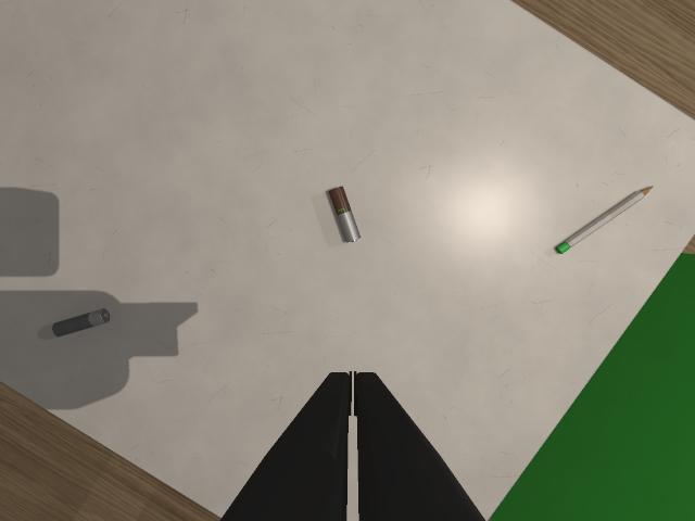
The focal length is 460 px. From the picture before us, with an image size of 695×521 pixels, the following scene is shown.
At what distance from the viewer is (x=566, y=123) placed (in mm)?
413

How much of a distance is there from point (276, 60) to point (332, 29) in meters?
0.057

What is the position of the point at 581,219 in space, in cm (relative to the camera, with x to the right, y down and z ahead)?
(21.4, -3.7, 42.0)

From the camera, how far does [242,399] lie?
1.473 feet

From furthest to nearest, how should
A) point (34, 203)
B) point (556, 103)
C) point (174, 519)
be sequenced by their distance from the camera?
1. point (174, 519)
2. point (34, 203)
3. point (556, 103)

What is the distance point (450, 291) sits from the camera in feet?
1.414

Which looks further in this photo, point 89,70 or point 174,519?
point 174,519

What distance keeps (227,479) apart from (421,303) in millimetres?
260

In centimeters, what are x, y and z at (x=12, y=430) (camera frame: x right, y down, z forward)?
(-81.7, 41.4, 112.2)

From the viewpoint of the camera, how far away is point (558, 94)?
16.17 inches

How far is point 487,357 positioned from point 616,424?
41.7 centimetres

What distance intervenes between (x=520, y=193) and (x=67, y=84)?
43.0 centimetres

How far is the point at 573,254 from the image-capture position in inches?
16.67

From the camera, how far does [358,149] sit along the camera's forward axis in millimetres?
422

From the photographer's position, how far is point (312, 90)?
0.419 m

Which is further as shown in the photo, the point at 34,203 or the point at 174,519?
the point at 174,519

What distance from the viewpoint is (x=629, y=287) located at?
16.70 inches
